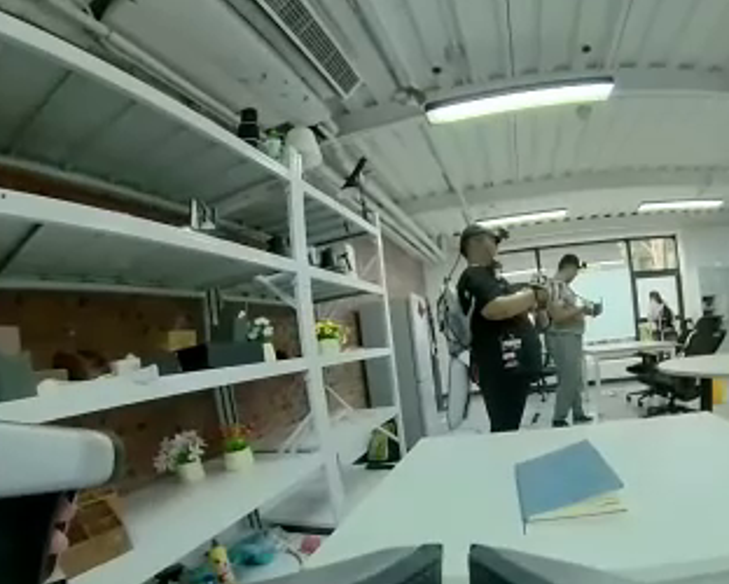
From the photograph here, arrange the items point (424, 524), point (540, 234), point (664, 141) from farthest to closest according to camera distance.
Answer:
1. point (540, 234)
2. point (664, 141)
3. point (424, 524)

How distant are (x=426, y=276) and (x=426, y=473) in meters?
5.649

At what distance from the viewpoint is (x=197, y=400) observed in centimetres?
166.8

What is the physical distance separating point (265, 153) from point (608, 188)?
3.827 m

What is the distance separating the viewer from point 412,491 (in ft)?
1.806

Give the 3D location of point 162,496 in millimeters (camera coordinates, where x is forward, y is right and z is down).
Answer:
(1121, -781, 691)

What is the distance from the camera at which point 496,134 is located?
3082 mm

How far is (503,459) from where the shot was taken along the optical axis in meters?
0.615

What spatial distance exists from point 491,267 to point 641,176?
3.277m

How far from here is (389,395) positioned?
10.254 ft

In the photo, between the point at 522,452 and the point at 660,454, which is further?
the point at 522,452

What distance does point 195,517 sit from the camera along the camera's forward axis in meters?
0.916

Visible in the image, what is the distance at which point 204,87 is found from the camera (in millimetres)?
1935

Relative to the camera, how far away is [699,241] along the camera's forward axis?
3.900m

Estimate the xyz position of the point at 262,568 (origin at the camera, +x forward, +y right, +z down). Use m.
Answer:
(1.166, -0.475, 1.072)

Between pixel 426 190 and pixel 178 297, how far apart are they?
3311mm

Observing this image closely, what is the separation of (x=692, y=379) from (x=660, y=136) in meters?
2.406

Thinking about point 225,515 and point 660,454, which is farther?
point 225,515

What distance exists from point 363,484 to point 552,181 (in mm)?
3891

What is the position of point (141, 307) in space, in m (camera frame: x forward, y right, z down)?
(1.547, -1.002, 0.031)

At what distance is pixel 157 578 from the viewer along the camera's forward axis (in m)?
1.073

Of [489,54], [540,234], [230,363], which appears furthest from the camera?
[540,234]

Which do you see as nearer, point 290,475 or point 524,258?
point 290,475
